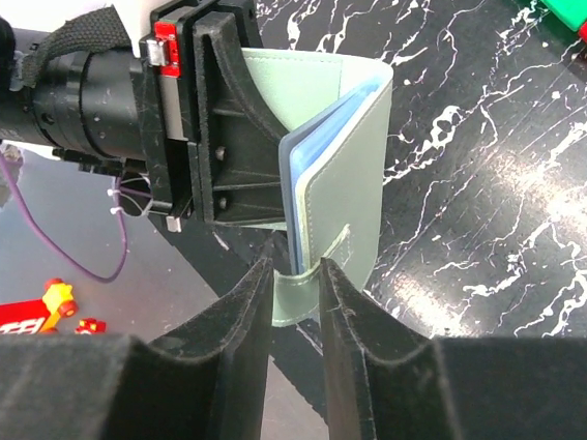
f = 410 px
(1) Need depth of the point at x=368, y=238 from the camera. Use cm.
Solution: 20.5 cm or so.
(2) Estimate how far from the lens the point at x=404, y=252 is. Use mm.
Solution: Its depth is about 412 mm.
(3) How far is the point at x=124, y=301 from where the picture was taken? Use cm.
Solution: About 58.8 cm from the camera.
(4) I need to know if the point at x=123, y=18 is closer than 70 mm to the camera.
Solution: Nope.
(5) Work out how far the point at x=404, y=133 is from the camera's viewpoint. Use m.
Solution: Around 0.417 m.
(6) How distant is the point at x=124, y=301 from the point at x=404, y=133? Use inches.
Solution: 17.6 in
